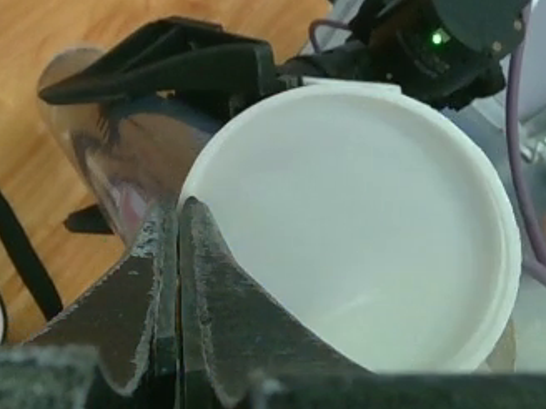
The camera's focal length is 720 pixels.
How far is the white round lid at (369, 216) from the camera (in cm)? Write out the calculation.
Real size ≈ 6.5 cm
Opposite edges: (246, 111), (501, 329)
Size in pixels = √((501 - 246)² + (329 - 111)²) = 335 px
Depth = focal length · real size / size in pixels = 720 · 6.5 / 335 = 14.0 cm
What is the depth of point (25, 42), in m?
0.627
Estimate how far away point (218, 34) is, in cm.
34.8
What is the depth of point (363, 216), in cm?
14.8
